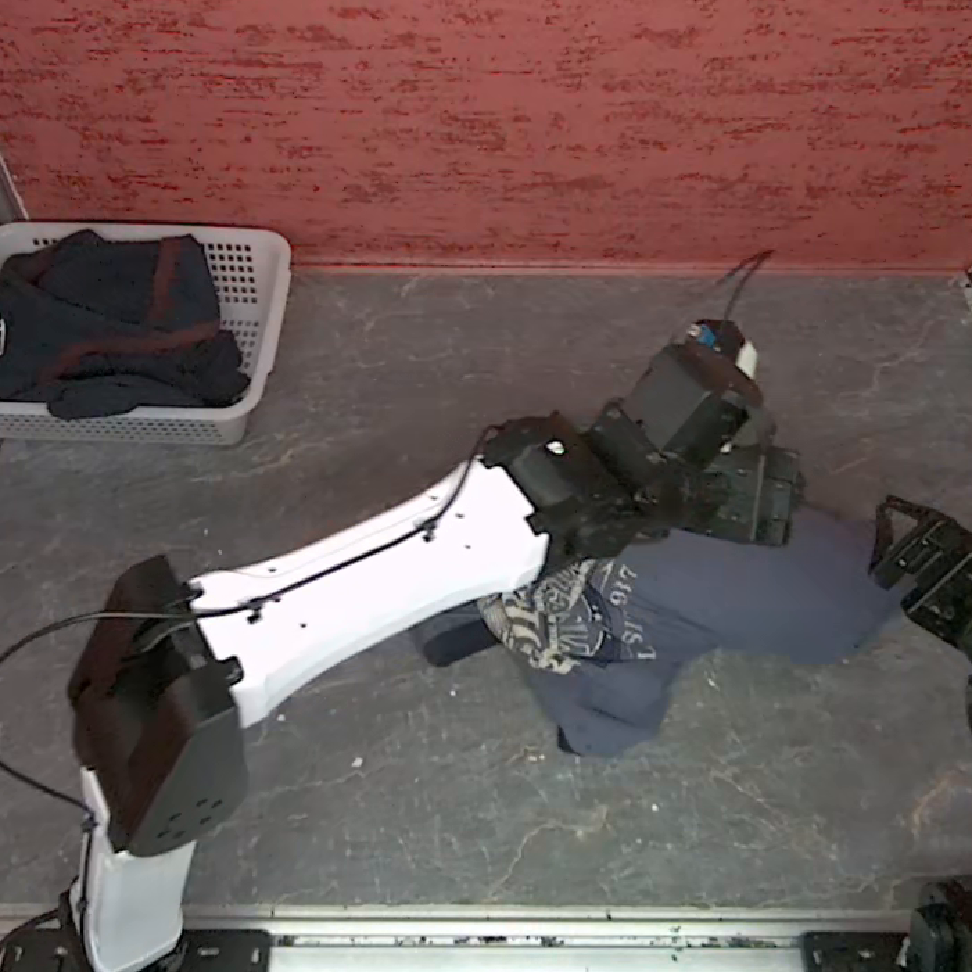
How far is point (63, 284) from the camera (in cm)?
109.8
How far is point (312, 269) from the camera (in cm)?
125.6
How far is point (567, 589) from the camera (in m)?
0.906
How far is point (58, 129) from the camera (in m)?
1.117
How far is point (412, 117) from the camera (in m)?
1.089
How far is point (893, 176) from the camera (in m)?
1.168
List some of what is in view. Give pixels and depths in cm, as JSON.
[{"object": "dark navy maroon-trimmed tank top", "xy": [88, 326], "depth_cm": 107.5}, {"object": "white plastic laundry basket", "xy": [88, 330], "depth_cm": 107.0}]
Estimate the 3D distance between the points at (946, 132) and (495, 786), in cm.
84.5
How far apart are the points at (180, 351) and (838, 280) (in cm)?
79.1
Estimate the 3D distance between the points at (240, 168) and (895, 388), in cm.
78.9
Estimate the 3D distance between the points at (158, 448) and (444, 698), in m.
0.406
